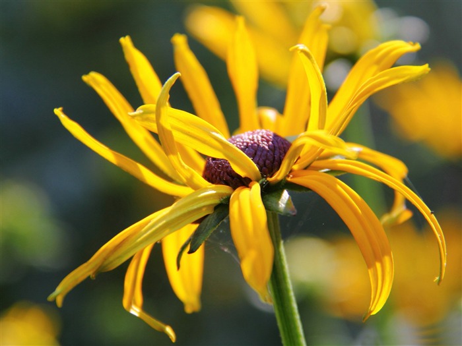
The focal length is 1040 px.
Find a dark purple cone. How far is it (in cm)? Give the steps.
Pixel: (255, 150)
Edge pixels: (204, 178), (286, 140)
Span in the image = sqrt((286 - 204)**2 + (178 - 140)**2) = 90 px
Real span ~ 1.9 cm
Distance from the camera = focal length * real span / span in the image = 1040 * 1.9 / 90 = 22.0 cm
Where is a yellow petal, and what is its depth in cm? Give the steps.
Pixel: (144, 235)
Edge pixels: (48, 297), (229, 186)
Span in the image = sqrt((229 - 48)**2 + (297 - 186)**2) = 212 px
Real span ~ 3.8 cm
Distance from the camera = focal length * real span / span in the image = 1040 * 3.8 / 212 = 18.6 cm
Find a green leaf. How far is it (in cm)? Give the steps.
Pixel: (208, 227)
Edge pixels: (187, 252), (226, 205)
Span in the image = sqrt((226 - 187)**2 + (252 - 205)**2) = 61 px
Real span ~ 1.1 cm
Distance from the camera = focal length * real span / span in the image = 1040 * 1.1 / 61 = 18.8 cm
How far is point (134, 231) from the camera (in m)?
0.187
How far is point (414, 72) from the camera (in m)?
0.192
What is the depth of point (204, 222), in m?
0.192
